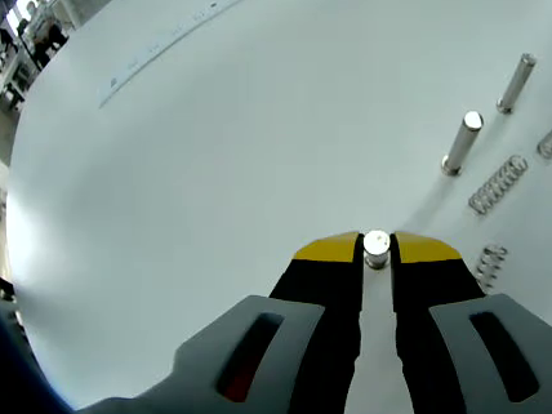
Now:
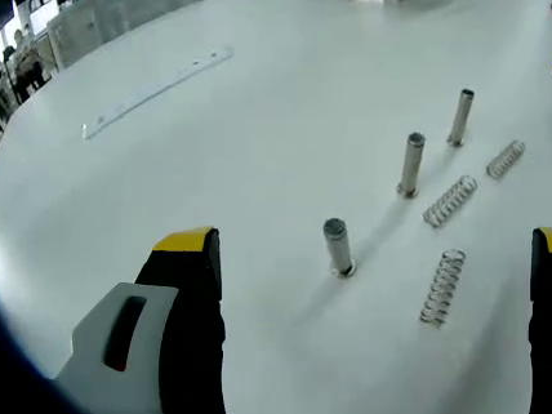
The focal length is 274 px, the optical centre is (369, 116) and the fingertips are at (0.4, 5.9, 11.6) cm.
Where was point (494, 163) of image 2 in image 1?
[546, 140]
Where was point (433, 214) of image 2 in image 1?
[479, 200]
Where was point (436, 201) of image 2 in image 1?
[483, 185]
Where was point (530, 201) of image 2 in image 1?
out of view
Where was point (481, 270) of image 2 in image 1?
[521, 267]
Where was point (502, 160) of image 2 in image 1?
out of view
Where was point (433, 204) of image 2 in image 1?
[480, 188]
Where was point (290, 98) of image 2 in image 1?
[319, 43]
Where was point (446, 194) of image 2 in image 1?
[494, 176]
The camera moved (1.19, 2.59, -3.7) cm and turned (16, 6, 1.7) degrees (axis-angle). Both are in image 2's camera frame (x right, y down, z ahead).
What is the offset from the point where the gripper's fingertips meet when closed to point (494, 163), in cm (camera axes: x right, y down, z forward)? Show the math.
In image 1: (546, 140)
Lens distortion: large, but it mostly cancels out here
Corrected for the turn = (546, 140) rotated by (-16, -6, -1.7) degrees = (519, 212)
Disparity in y = 212 - 163 = 49 px
Pixels from centre = 212 - 116 = 96 px
Depth = (focal length * move down - pixels from centre * move ahead) / disparity = (274 * 2.59 - 96 * (-3.7)) / 49 = (709.66 - (-355.2)) / 49 = 1064.86 / 49 = 21.7 cm
Right of the camera ~ 10.8 cm
Down from the camera ~ 4.1 cm
From the fingertips = (right, down, depth) - fingertips = (10.8, 4.1, 21.7) - (0.4, 5.9, 11.6) = (10.4, -1.8, 10.1) cm
Between the fingers? no
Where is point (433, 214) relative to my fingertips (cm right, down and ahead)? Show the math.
In image 1: (479, 200)
Lens distortion: large, but it mostly cancels out here
Corrected for the turn = (479, 200) rotated by (-16, -6, -1.7) degrees = (463, 285)
Disparity in y = 285 - 214 = 71 px
Pixels from centre = 285 - 116 = 169 px
Depth = (focal length * move down - pixels from centre * move ahead) / disparity = (274 * 2.59 - 169 * (-3.7)) / 71 = (709.66 - (-625.3)) / 71 = 1334.96 / 71 = 18.8 cm
Right of the camera ~ 4.8 cm
Down from the camera ~ 7.3 cm
From the fingertips = (right, down, depth) - fingertips = (4.8, 7.3, 18.8) - (0.4, 5.9, 11.6) = (4.4, 1.4, 7.2) cm
Between the fingers? no
